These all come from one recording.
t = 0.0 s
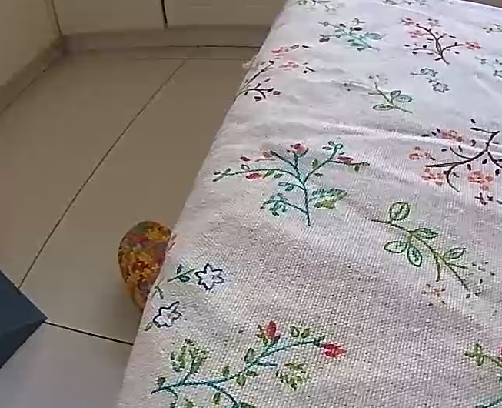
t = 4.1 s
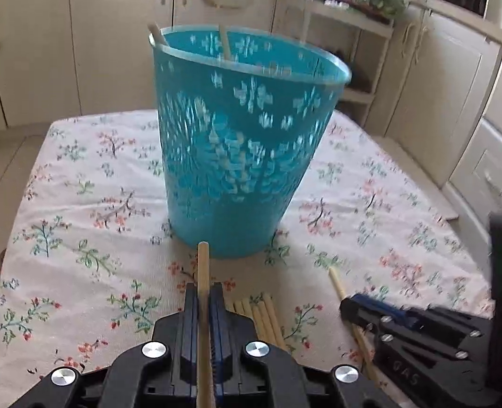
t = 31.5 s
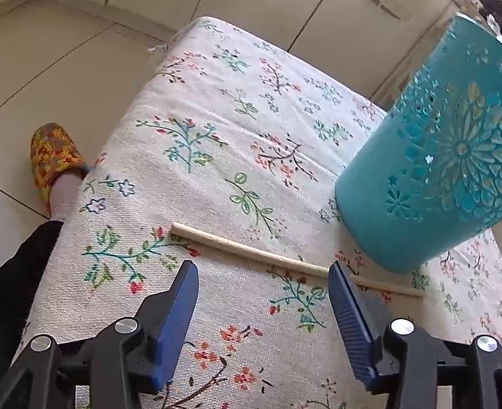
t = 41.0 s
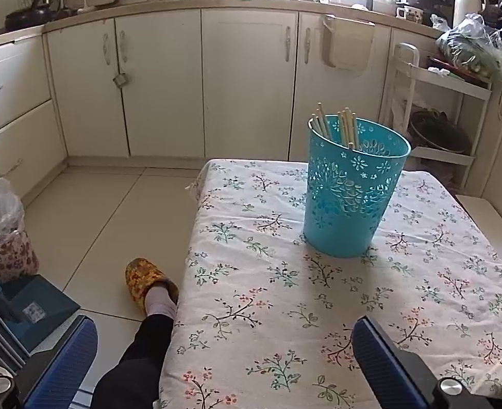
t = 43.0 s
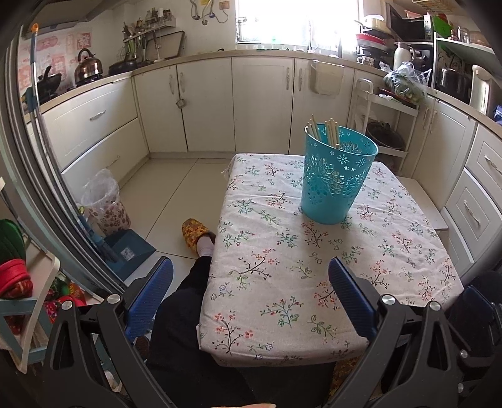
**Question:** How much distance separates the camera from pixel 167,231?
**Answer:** Roughly 35.2 inches from the viewpoint.

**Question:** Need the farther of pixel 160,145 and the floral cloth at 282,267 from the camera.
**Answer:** The farther one is pixel 160,145.

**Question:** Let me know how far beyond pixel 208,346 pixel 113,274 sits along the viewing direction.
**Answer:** Just about 13.3 inches.

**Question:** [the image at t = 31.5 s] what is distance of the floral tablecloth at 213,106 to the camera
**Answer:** It's 8.3 inches away.

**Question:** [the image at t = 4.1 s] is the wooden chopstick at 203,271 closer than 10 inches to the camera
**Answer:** yep

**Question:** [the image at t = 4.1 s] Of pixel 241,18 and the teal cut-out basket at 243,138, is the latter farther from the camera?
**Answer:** nope

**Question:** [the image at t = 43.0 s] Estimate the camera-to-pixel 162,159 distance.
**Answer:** Its depth is about 56.7 inches.

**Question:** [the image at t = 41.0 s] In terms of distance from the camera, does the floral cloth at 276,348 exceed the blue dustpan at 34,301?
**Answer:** nope

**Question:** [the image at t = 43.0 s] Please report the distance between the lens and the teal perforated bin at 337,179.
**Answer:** I'd estimate 10.8 inches.

